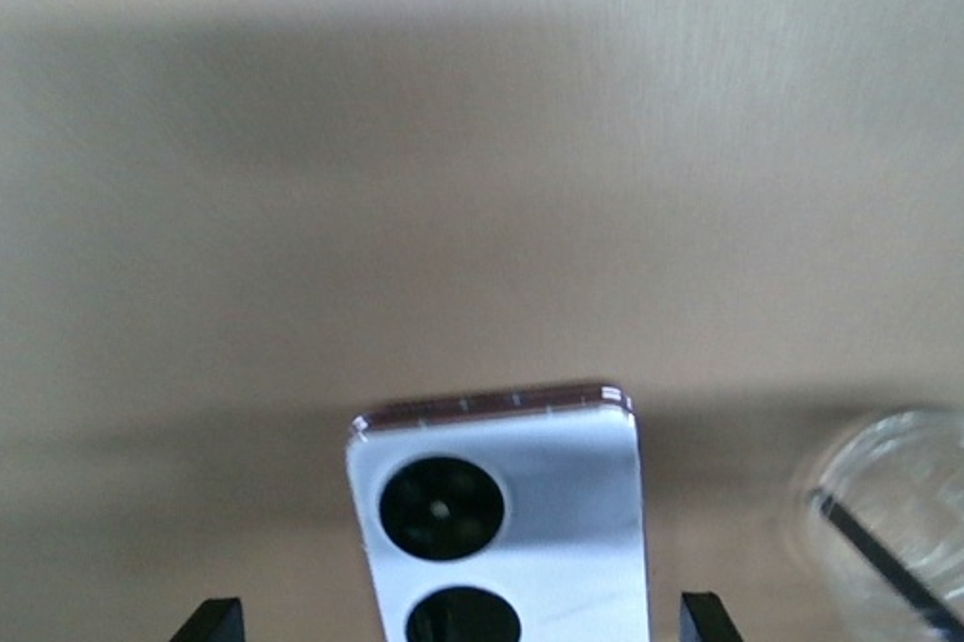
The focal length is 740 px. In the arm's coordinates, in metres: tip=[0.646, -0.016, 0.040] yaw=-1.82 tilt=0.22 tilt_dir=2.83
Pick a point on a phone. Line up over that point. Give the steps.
Phone: at (496, 498)
Going straight down, the gripper lands at: (470, 530)
Error right in the picture ≈ 0.007 m
Error up in the picture ≈ 0.009 m
Picture right, in the arm's axes = (cos(yaw), sin(yaw)) = (cos(-1.82), sin(-1.82)) = (-0.247, -0.969)
Picture up, in the arm's axes = (-sin(yaw), cos(yaw)) = (0.969, -0.247)
Move = error right · picture right + error up · picture up = 0.007 · (-0.247, -0.969) + 0.009 · (0.969, -0.247) = (0.007, -0.009) m
Target = tip + move = (0.646, -0.016) + (0.007, -0.009) = (0.653, -0.025) m
Length of the move = √(0.007² + (-0.009)²) = 0.011 m
Already lined up (within 0.02 m)? 0.011 < 0.02, so yes
